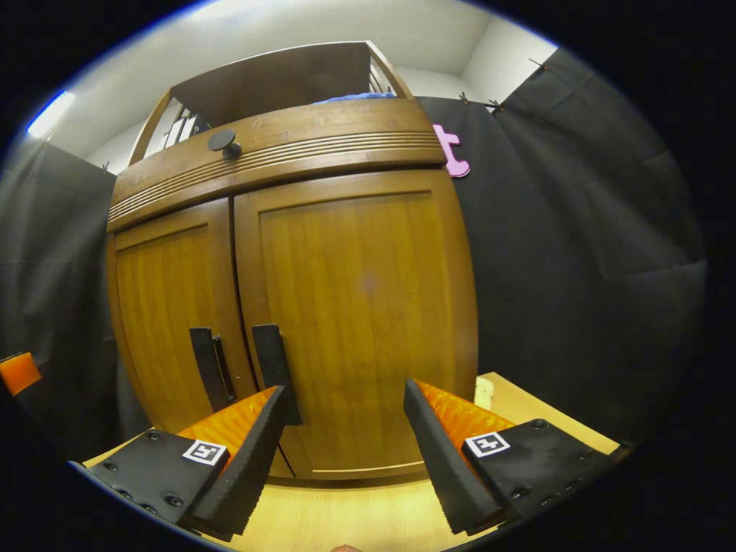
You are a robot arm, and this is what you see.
[request] How far back from the lens is the spot at pixel [176, 197]?
[reply] around 253 mm
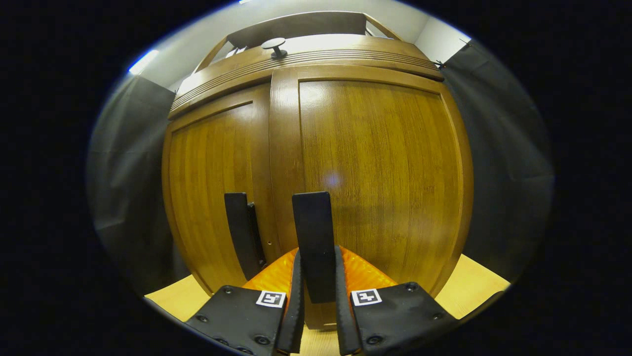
[request] How far back from the lens is the spot at pixel [324, 202]?
[reply] around 128 mm
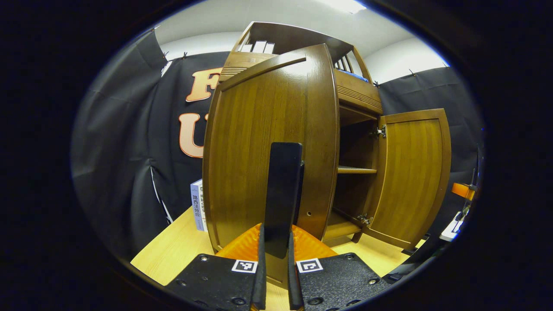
[request] How far back from the lens is the spot at pixel [319, 172]?
[reply] around 128 mm
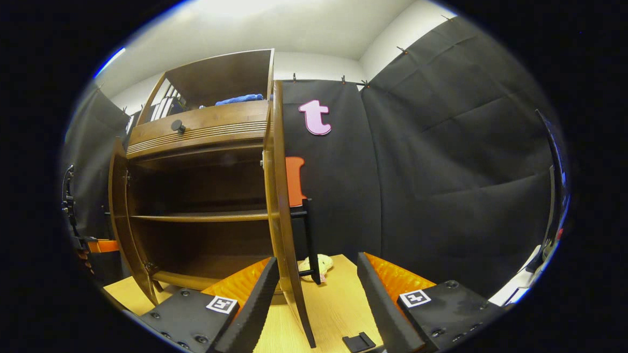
[request] How far back from the lens is the spot at pixel [300, 96]?
[reply] around 1116 mm
